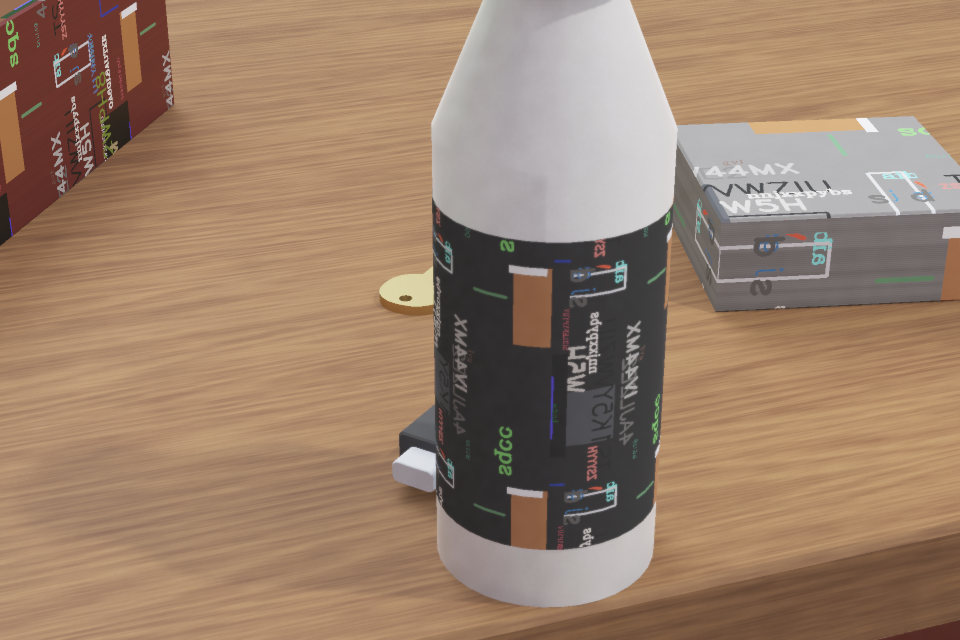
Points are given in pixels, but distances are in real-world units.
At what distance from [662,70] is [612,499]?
0.349m

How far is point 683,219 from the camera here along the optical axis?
1.724 ft

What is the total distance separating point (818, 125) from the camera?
0.541m

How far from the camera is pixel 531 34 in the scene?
319 mm

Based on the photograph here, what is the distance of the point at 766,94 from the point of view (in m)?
0.652

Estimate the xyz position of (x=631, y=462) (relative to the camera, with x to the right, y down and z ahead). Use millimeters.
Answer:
(32, 30, 358)

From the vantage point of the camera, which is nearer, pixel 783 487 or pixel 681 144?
pixel 783 487

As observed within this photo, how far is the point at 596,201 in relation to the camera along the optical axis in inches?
12.78

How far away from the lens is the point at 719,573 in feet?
1.242

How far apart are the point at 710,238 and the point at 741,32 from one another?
0.252 m

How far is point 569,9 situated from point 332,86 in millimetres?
351

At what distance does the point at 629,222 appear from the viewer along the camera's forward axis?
1.084ft

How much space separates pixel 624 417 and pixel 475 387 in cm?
3.1

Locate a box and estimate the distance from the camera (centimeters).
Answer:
(818, 213), 48.0 centimeters

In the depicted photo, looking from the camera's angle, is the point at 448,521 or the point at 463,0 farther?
the point at 463,0

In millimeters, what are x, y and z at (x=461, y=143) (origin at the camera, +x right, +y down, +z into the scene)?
(-4, -34, 328)

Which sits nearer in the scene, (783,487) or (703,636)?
(703,636)

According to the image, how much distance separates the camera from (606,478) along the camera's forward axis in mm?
355
